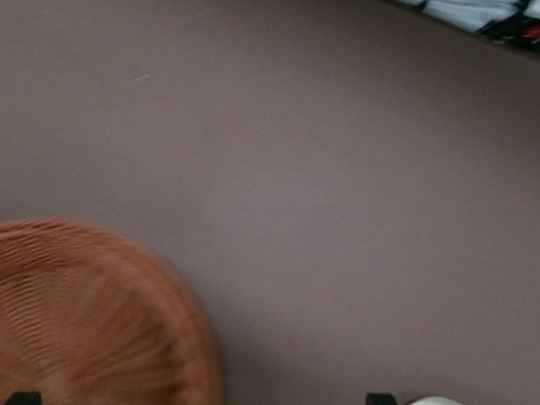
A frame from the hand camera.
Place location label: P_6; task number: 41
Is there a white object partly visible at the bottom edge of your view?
Yes, partly visible

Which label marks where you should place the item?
P_6

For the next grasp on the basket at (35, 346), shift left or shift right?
Pretty sure it's left.

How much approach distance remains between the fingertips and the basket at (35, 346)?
Close to 12.7 inches.

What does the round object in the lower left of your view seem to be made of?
Woven wicker or rattan

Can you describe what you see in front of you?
I see a mostly empty, plain grey-brown surface with a round, reddish-brown woven basket in the lower left. Part of something white shows at the bottom edge, near one of two dark tips that look like my gripper's. In the top right corner, beyond the edge of the surface, there are some pale, black and red shapes I can't identify.

